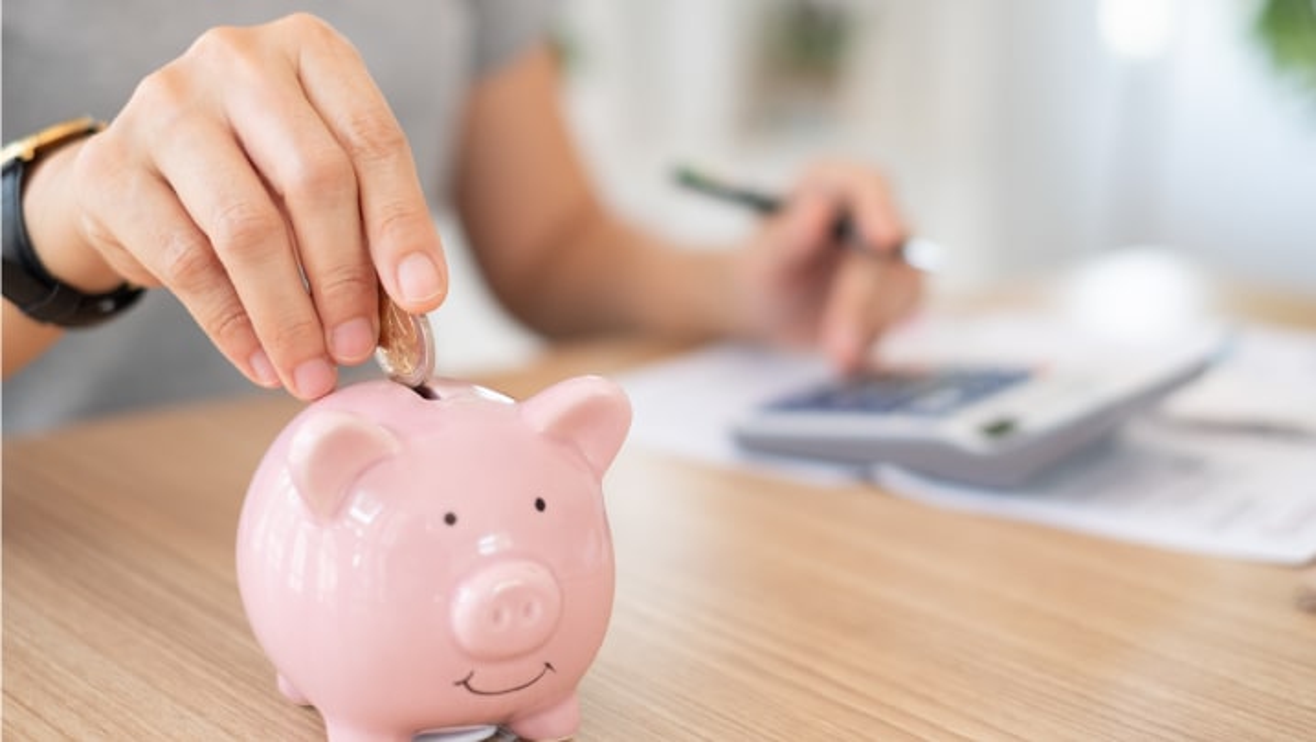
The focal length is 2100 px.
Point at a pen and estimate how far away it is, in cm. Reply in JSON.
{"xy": [839, 228], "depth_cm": 83.8}
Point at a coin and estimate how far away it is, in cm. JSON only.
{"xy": [404, 344], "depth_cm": 53.7}
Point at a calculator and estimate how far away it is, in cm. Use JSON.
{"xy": [966, 414], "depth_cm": 69.5}
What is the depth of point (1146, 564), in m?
0.627
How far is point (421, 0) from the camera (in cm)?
87.2
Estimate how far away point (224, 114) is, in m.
0.541
